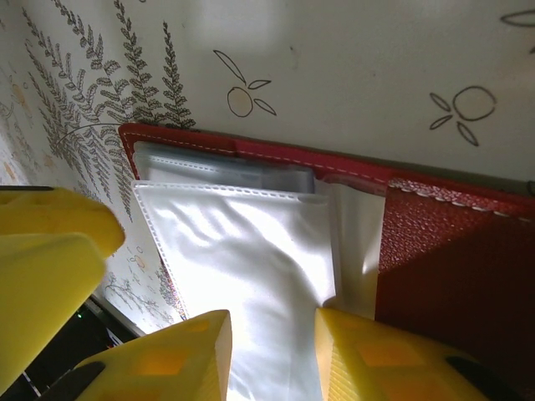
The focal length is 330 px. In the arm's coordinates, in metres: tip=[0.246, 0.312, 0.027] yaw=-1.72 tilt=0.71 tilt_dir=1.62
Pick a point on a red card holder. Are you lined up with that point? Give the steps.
Red card holder: at (456, 280)
Spot straight below the gripper: (292, 304)
Error right in the image ≈ 0.037 m
Error up in the image ≈ 0.032 m
Image right, in the arm's axes = (cos(yaw), sin(yaw)) = (cos(-1.72), sin(-1.72)) = (-0.149, -0.989)
Image up, in the arm's axes = (-sin(yaw), cos(yaw)) = (0.989, -0.149)
Move = error right · image right + error up · image up = 0.037 · (-0.149, -0.989) + 0.032 · (0.989, -0.149) = (0.026, -0.041) m
Goal = tip + move = (0.246, 0.312) + (0.026, -0.041) = (0.272, 0.271) m
Distance to move = √(0.026² + (-0.041)²) = 0.049 m
Lined up (within 0.02 m)? 0.049 ≥ 0.02, so no
